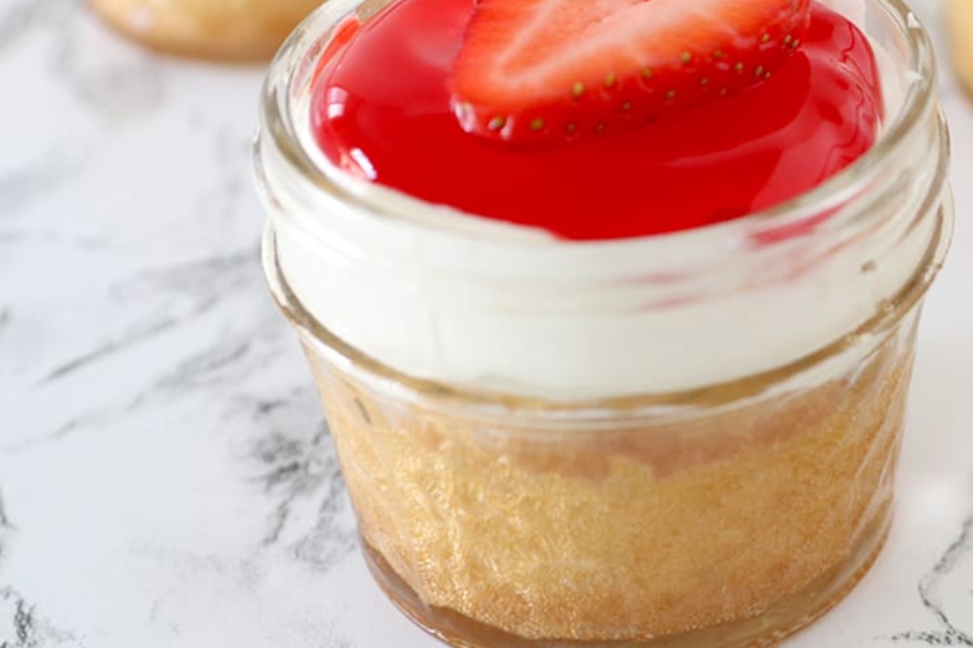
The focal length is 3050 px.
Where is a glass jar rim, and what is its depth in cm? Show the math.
Pixel: (609, 272)
Endpoints: (268, 238), (950, 219)
Size in the image = √((950 - 268)² + (238 - 219)²) = 682 px
Real size ≈ 6.9 cm
Distance from the camera = focal length · real size / size in the image = 3050 · 6.9 / 682 = 30.9 cm
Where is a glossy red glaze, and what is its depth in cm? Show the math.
Pixel: (590, 172)
Endpoints: (311, 108), (868, 148)
Size in the image = √((868 - 311)² + (148 - 108)²) = 558 px
Real size ≈ 5.7 cm
Distance from the camera = focal length · real size / size in the image = 3050 · 5.7 / 558 = 31.2 cm
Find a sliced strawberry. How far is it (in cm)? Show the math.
Pixel: (615, 30)
Endpoints: (455, 60), (809, 2)
Size in the image = √((809 - 455)² + (60 - 2)²) = 359 px
Real size ≈ 3.7 cm
Distance from the camera = focal length · real size / size in the image = 3050 · 3.7 / 359 = 31.4 cm
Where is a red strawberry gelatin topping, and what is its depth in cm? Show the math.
Pixel: (600, 84)
Endpoints: (317, 89), (877, 84)
Size in the image = √((877 - 317)² + (89 - 84)²) = 560 px
Real size ≈ 5.8 cm
Distance from the camera = focal length · real size / size in the image = 3050 · 5.8 / 560 = 31.6 cm
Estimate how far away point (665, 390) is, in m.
0.31
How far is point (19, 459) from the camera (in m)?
0.36
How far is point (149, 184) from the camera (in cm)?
41.7
